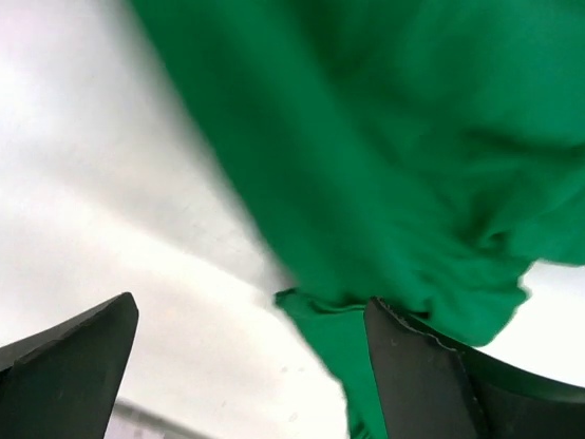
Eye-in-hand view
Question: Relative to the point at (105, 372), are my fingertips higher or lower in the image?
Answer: The fingertips are higher in the image.

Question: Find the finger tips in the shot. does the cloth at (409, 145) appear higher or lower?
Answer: In the shot, the cloth at (409, 145) appears higher than the finger tips.

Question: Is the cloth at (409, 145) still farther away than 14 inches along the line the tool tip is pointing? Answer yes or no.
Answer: No

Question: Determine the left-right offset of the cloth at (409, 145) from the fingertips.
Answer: Maybe 0.105 meters right.

